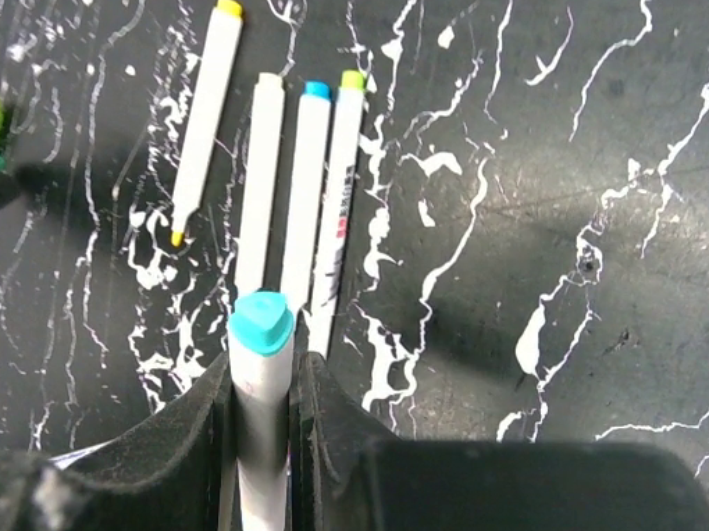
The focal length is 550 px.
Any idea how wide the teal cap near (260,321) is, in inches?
Somewhere near 0.5 in.
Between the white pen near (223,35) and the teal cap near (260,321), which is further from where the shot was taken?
Looks like the white pen.
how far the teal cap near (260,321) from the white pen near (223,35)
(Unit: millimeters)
Roughly 180 mm.
